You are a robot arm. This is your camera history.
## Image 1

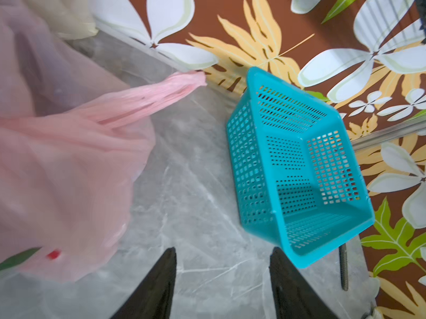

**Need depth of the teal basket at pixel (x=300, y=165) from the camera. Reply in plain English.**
It's 0.46 m away.

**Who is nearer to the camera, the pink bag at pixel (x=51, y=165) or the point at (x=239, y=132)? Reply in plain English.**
Looks like the pink bag at pixel (x=51, y=165).

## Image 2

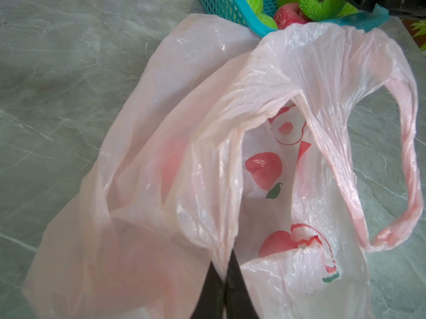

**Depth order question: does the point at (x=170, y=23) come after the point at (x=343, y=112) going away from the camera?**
yes

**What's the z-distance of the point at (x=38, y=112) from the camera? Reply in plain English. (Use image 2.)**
Close to 0.22 m.

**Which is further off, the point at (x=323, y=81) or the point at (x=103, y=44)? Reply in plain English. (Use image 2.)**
The point at (x=103, y=44) is more distant.

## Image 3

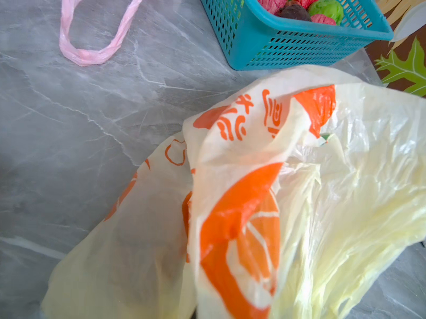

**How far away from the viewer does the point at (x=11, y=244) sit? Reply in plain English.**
0.15 m, roughly.

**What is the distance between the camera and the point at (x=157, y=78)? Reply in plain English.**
0.23 m or so.

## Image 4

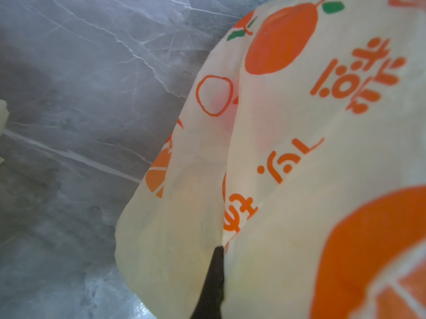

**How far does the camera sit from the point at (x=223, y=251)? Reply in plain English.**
Looks like 0.09 m.

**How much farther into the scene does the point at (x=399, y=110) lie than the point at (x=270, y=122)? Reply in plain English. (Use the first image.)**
Around 0.09 m, I think.

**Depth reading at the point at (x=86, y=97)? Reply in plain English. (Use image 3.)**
Depth: 0.20 m.

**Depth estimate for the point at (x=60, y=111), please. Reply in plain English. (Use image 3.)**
I'd estimate 0.18 m.

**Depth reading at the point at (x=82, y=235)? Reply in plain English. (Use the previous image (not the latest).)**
It's roughly 0.16 m from the lens.

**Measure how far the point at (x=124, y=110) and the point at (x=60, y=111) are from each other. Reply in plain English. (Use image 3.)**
approx 0.06 m

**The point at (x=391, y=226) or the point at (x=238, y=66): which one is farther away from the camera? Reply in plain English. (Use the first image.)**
The point at (x=391, y=226) sits farther back.

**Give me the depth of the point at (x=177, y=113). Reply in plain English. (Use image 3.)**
I'd estimate 0.23 m.

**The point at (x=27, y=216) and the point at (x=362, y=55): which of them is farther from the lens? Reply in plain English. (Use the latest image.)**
the point at (x=27, y=216)

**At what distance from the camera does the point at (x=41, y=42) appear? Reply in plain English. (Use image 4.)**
Depth: 0.16 m.

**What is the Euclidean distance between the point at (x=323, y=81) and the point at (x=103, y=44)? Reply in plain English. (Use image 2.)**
About 0.29 m, straight-line.

